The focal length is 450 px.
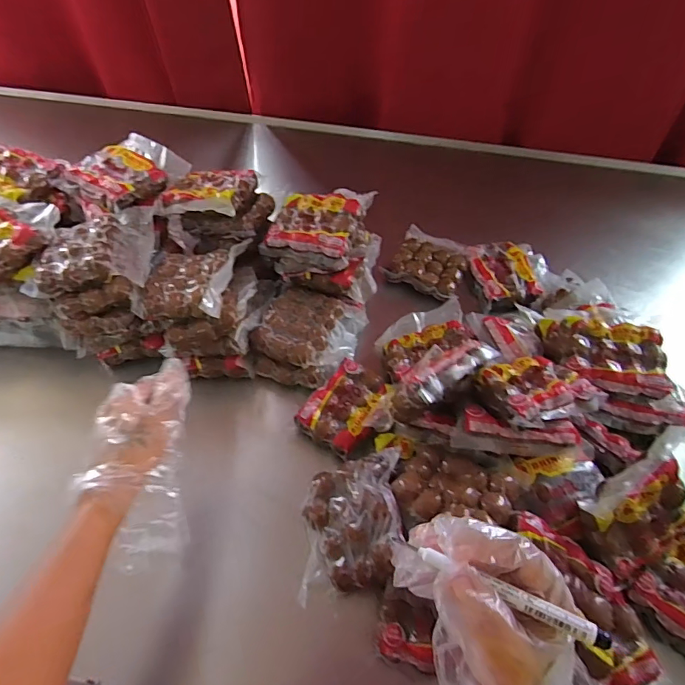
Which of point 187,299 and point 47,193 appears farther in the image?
point 47,193

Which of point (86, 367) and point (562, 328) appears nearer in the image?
point (562, 328)

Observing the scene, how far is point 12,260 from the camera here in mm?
576

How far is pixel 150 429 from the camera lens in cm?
40.0

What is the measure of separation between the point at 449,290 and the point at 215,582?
0.64 metres

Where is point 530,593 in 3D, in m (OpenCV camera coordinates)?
(0.113, 0.150, 0.272)

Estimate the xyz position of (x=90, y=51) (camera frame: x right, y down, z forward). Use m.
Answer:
(-0.601, -0.695, 1.081)

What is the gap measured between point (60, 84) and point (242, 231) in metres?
0.93

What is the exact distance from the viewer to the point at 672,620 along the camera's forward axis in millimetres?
466

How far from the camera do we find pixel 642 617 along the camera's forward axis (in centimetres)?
48.6

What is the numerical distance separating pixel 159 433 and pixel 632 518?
0.48 metres

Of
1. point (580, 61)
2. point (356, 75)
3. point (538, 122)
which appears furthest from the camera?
point (538, 122)

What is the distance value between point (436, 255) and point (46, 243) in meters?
0.58

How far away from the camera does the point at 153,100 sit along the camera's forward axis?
112.5cm

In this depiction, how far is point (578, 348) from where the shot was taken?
1.856ft

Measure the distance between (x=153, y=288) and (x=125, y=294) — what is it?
0.04m

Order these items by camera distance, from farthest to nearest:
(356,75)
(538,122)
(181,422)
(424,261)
1. (538,122)
2. (356,75)
3. (424,261)
4. (181,422)

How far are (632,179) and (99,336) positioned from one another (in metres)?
1.10

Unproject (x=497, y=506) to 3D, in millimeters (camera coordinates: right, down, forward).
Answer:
(157, 166, 457)

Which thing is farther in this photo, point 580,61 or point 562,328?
point 580,61

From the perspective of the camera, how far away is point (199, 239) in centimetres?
72.6

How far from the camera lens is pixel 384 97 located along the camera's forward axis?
1031 mm

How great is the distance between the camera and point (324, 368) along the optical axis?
2.115 feet
